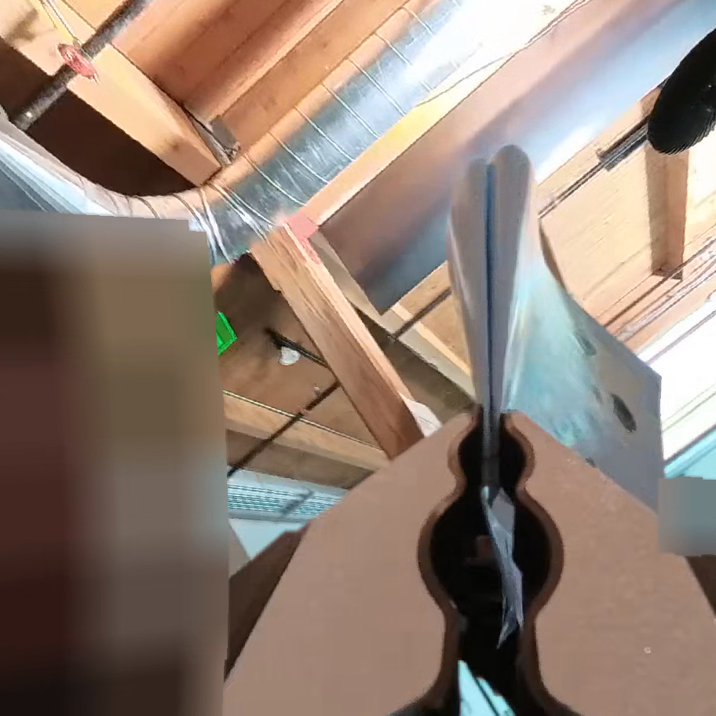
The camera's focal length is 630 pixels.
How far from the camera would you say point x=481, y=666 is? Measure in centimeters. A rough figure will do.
40 centimeters
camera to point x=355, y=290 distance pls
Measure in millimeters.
3550 millimeters
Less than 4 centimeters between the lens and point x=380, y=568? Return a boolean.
false
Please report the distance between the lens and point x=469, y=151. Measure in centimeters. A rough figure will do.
283 centimeters
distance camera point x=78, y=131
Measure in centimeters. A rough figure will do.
287 centimeters
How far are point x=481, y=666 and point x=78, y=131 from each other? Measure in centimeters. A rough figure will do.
287 centimeters
